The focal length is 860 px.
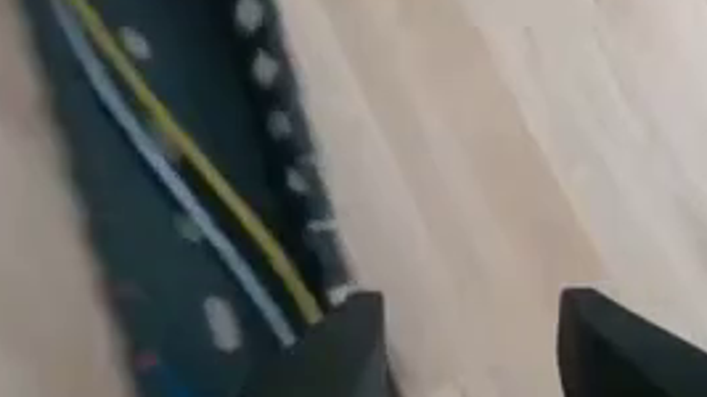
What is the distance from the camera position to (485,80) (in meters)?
0.249

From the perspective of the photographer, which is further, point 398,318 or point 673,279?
point 673,279

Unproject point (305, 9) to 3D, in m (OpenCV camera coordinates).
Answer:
(-0.013, -0.052, 0.236)

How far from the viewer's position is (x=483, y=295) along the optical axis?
234 mm

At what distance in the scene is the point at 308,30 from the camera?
0.772 feet

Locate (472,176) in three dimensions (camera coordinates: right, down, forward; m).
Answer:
(0.034, -0.006, 0.241)

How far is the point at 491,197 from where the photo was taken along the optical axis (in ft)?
0.792

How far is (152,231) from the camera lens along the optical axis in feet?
0.692

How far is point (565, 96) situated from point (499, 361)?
8.3 cm

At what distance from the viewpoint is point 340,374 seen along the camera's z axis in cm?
7.8

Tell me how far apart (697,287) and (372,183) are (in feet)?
0.352

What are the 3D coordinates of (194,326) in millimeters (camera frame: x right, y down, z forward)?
(-38, 31, 209)

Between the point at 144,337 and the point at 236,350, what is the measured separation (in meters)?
0.022

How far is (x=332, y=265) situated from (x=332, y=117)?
0.040 m

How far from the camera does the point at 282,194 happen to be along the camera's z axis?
0.729 feet

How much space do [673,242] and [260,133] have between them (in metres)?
0.130

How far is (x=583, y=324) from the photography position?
0.094 m

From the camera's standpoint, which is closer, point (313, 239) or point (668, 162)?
point (313, 239)

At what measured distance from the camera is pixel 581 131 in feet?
0.838

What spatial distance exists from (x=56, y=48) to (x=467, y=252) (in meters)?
0.119

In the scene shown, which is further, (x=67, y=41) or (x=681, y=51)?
(x=681, y=51)
